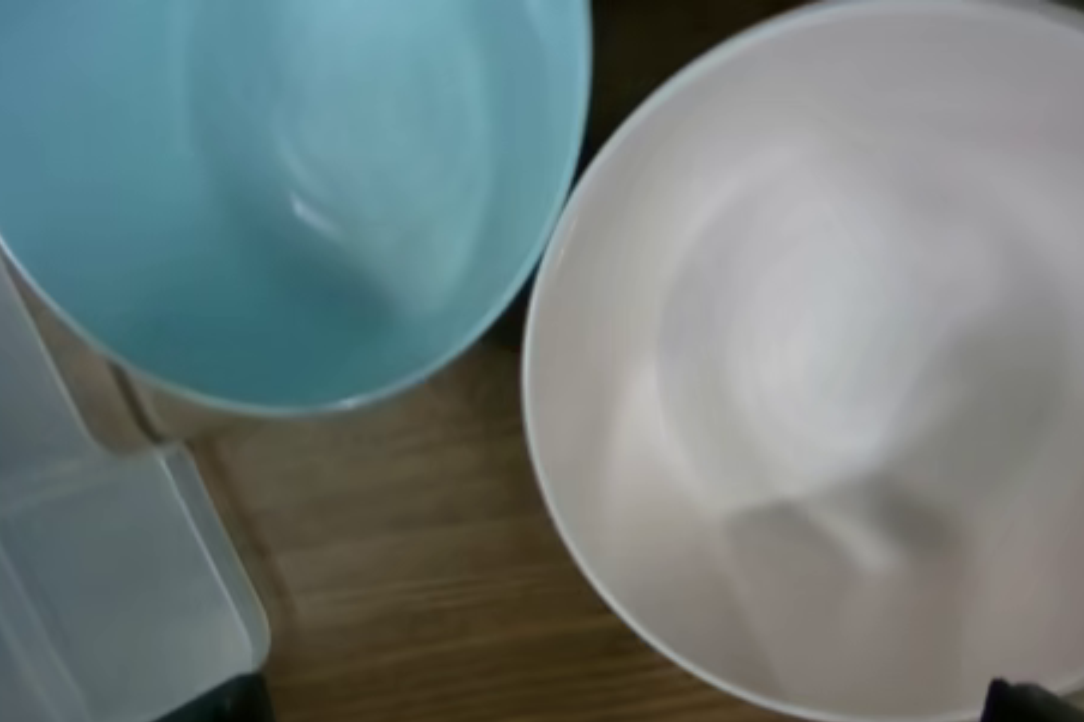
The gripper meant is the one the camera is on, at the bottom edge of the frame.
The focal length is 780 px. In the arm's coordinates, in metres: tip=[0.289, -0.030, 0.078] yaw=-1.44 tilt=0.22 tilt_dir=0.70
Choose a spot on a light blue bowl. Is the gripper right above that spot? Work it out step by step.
Light blue bowl: at (267, 171)
Where the gripper would land: (696, 486)
Error right in the image ≈ -0.101 m
Error up in the image ≈ 0.071 m
Image right, in the arm's axes = (cos(yaw), sin(yaw)) = (cos(-1.44), sin(-1.44)) = (0.130, -0.991)
Image up, in the arm's axes = (-sin(yaw), cos(yaw)) = (0.991, 0.130)
Move = error right * image right + error up * image up = -0.101 * (0.130, -0.991) + 0.071 * (0.991, 0.130) = (0.057, 0.109) m
New position = tip + move = (0.289, -0.030) + (0.057, 0.109) = (0.346, 0.079) m
Distance to move = sqrt(0.057^2 + 0.109^2) = 0.123 m
Lined up (within 0.02 m)? 0.123 >= 0.02, so no
